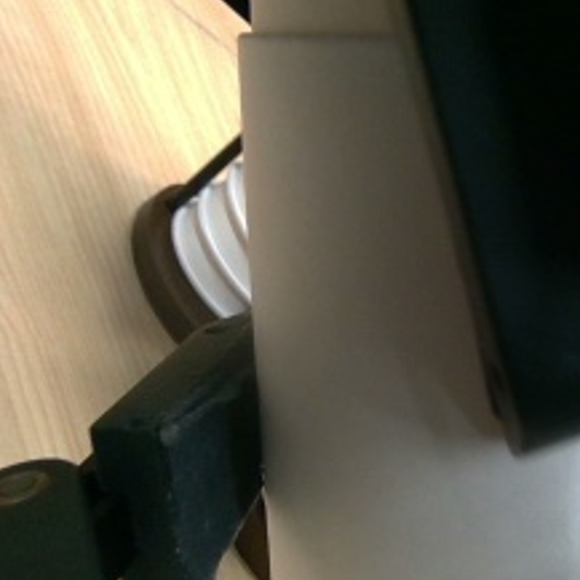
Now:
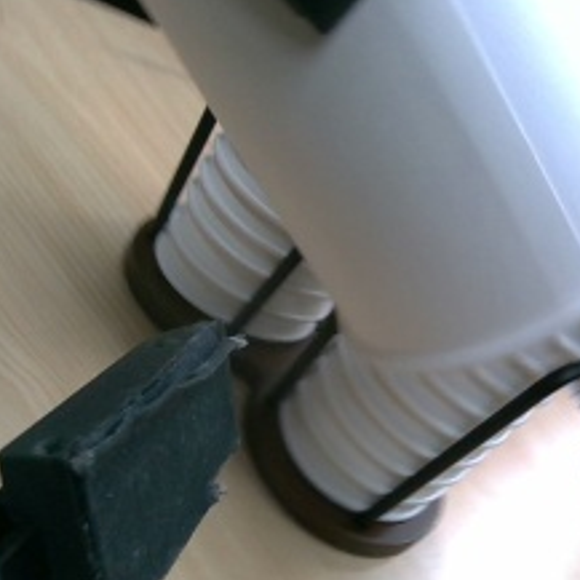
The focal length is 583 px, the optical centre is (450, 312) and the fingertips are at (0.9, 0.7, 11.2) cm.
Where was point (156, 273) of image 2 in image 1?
[166, 245]
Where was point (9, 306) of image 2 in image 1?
[6, 236]
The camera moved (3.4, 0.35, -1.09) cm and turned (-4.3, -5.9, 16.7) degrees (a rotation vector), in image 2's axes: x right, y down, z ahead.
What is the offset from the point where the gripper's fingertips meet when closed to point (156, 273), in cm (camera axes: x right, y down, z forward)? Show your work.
In image 1: (166, 245)
Lens distortion: small
Without the rotation = (166, 245) rotated by (4.3, 5.9, -16.7) degrees = (222, 278)
Shift in x = 222 - 156 = 66 px
Pixels from centre = 222 - 450 = -228 px
Depth = (focal length * move right - pixels from centre * move ahead) / shift = (583 * 3.4 - (-228) * (-1.09)) / 66 = (1982.2 - 248.52) / 66 = 1733.68 / 66 = 26.3 cm
Right of the camera = (x - centre x) * depth / focal length = (156 - 450) * 26.3 / 583 = -13.3 cm
Down from the camera = (y - centre y) * depth / focal length = (273 - 312) * 26.3 / 583 = -1.8 cm
Offset = (right, down, depth) - fingertips = (-13.3, -1.8, 26.3) - (0.9, 0.7, 11.2) = (-14.2, -2.5, 15.1) cm
Would the fingertips close on that exact spot? no
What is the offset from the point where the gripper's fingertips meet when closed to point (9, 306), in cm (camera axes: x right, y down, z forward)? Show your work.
In image 1: (6, 236)
Lens distortion: small
Without the rotation = (6, 236) rotated by (4.3, 5.9, -16.7) degrees = (83, 313)
Shift in x = 83 - 9 = 74 px
Pixels from centre = 83 - 450 = -367 px
Depth = (focal length * move right - pixels from centre * move ahead) / shift = (583 * 3.4 - (-367) * (-1.09)) / 74 = (1982.2 - 400.03) / 74 = 1582.17 / 74 = 21.4 cm
Right of the camera ~ -16.4 cm
Down from the camera ~ -0.2 cm
Offset = (right, down, depth) - fingertips = (-16.4, -0.2, 21.4) - (0.9, 0.7, 11.2) = (-17.3, -0.9, 10.2) cm
Would the fingertips close on that exact spot? no
